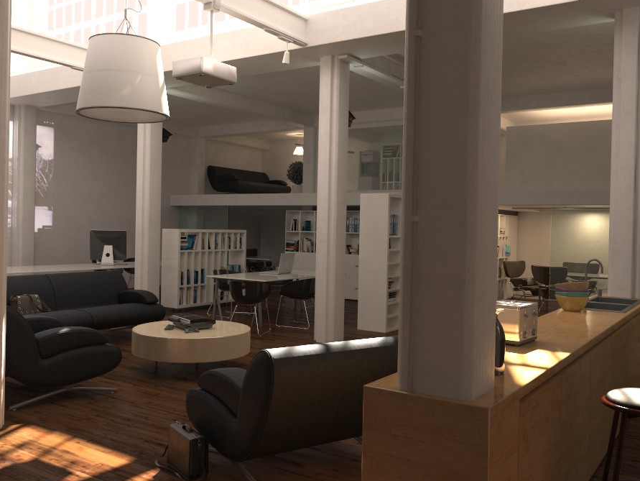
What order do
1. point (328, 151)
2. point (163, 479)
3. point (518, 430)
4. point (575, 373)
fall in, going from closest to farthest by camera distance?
point (518, 430)
point (575, 373)
point (163, 479)
point (328, 151)

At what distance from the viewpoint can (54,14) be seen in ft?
53.1

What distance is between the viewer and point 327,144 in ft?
36.3

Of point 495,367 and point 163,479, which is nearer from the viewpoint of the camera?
point 495,367

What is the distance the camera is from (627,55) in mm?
8465

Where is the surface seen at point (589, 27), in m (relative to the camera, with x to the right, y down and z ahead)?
(4.35, -3.43, 10.32)

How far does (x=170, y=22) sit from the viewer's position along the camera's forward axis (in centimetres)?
1239

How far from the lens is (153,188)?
13.8 metres

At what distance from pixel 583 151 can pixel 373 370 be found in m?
12.3

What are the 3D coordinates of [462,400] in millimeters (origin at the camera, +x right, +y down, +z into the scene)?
(700, 789, 3161)

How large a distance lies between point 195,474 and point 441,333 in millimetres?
2763

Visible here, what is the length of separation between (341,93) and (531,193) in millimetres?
5841

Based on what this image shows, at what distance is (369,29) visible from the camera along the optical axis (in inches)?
387

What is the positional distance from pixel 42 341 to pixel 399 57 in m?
8.49

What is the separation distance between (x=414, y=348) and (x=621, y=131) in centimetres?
660

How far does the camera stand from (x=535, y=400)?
3.73 meters

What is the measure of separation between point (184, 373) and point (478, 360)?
588cm

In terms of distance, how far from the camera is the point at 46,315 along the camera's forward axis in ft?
31.5

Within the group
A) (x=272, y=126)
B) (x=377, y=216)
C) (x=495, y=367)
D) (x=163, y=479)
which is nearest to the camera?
(x=495, y=367)

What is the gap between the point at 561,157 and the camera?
15633mm

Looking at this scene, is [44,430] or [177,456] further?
[44,430]

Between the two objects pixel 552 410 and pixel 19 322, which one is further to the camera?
pixel 19 322

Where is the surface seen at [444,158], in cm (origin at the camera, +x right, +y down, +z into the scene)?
(63, -41, 321)
